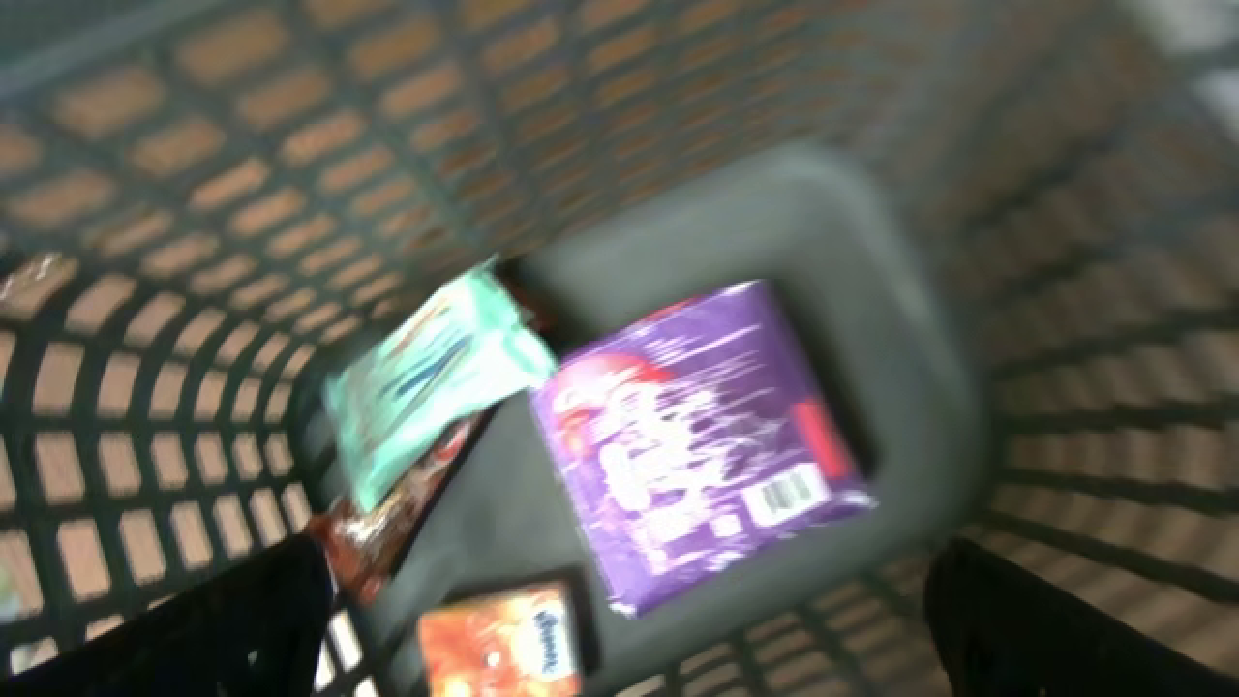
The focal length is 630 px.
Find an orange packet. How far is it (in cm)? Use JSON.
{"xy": [500, 639], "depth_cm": 30.7}
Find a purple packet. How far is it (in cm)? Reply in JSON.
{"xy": [695, 436], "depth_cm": 28.8}
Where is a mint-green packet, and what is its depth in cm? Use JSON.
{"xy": [432, 378], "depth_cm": 30.1}
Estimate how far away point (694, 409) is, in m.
0.290
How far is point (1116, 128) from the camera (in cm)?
21.4
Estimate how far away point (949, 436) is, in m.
0.329
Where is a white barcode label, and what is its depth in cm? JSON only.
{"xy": [785, 500], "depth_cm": 28.2}
